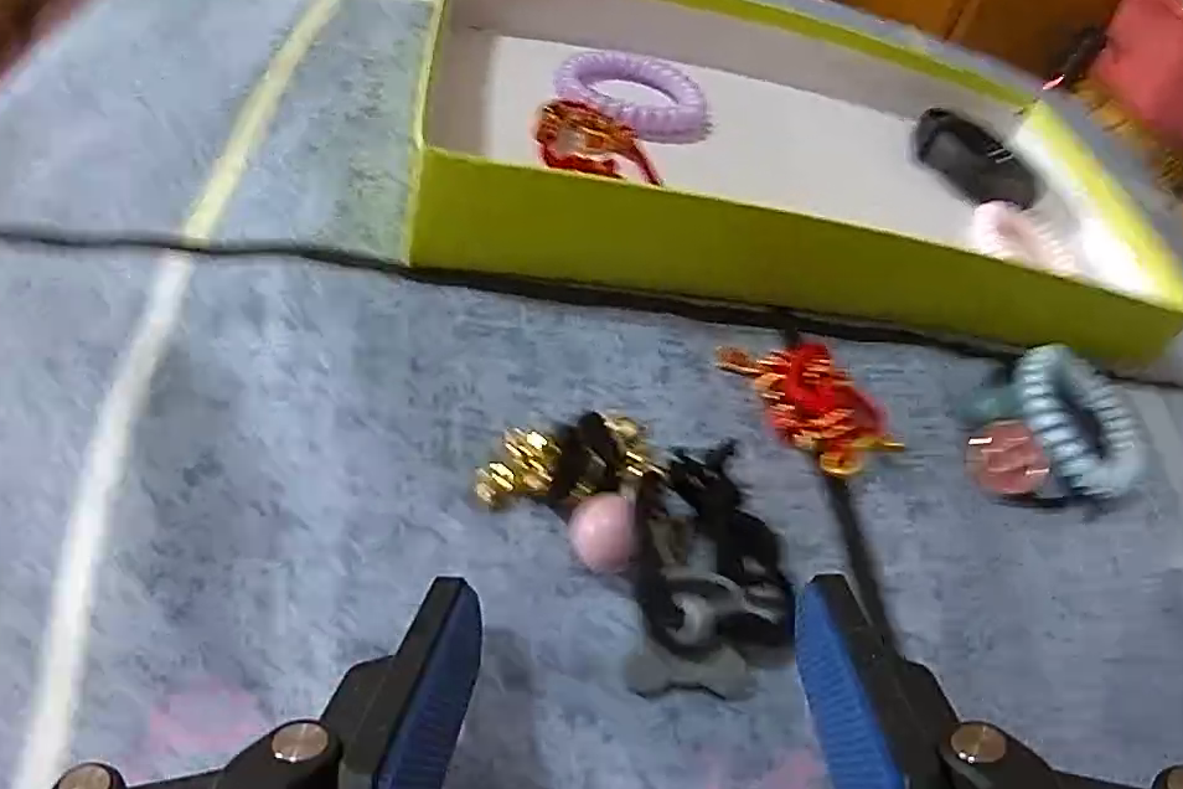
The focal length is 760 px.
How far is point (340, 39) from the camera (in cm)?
23.6
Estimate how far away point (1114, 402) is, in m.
0.21
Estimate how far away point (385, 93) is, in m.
0.22
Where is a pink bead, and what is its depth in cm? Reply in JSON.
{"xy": [605, 532], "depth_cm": 13.4}
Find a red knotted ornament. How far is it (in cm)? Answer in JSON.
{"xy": [814, 405], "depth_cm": 17.2}
